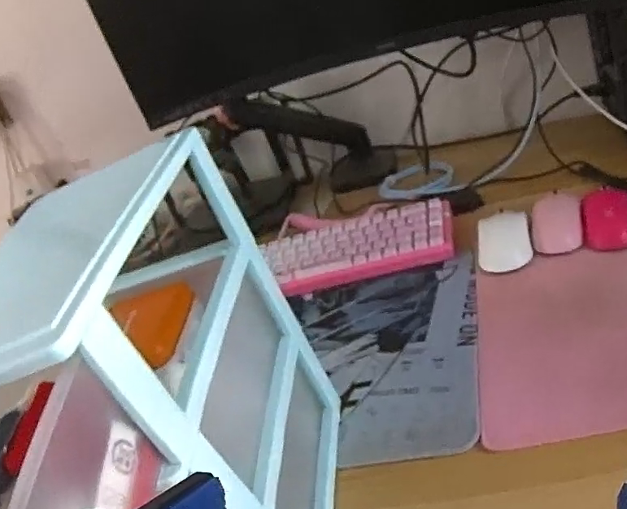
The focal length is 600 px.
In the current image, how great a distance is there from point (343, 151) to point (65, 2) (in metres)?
0.537

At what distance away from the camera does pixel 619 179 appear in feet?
2.113

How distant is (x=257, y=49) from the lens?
23.97 inches

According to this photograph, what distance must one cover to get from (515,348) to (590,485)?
0.160m

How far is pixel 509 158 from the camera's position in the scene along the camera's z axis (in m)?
0.783

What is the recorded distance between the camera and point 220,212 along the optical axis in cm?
42.2

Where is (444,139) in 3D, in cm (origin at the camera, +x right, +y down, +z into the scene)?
(19.7, -18.0, 92.1)

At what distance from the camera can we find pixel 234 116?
0.847m

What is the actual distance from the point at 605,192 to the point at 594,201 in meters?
0.018

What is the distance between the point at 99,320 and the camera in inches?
10.18

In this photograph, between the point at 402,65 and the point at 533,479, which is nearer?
the point at 533,479

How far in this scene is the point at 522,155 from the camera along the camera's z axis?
0.787m

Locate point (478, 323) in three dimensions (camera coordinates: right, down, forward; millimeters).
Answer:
(153, 63, 554)

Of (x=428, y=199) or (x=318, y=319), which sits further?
(x=428, y=199)

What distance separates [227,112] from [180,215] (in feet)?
0.803

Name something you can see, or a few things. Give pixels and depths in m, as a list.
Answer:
- cabinet (23,286): 0.302 m

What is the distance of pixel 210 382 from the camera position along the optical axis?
0.336 m

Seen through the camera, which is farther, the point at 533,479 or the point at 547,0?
the point at 547,0
